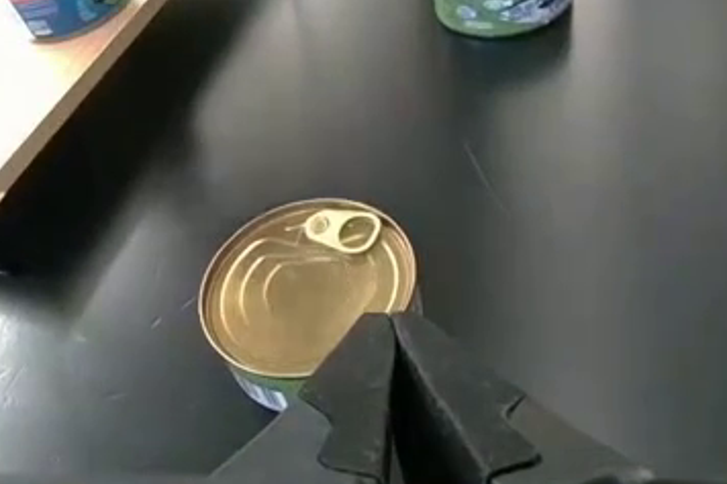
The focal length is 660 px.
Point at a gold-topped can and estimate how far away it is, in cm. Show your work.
Position in the image: (307, 286)
Edge pixels: (218, 352), (389, 219)
Size in pixels = √((389 − 218)² + (352 − 219)²) = 217 px
True size ≈ 8.5 cm
Depth = focal length × true size ÷ size in pixels = 660 × 8.5 ÷ 217 = 25.9 cm
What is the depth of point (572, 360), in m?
0.245
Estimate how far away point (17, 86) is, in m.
0.396
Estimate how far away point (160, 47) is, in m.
0.475
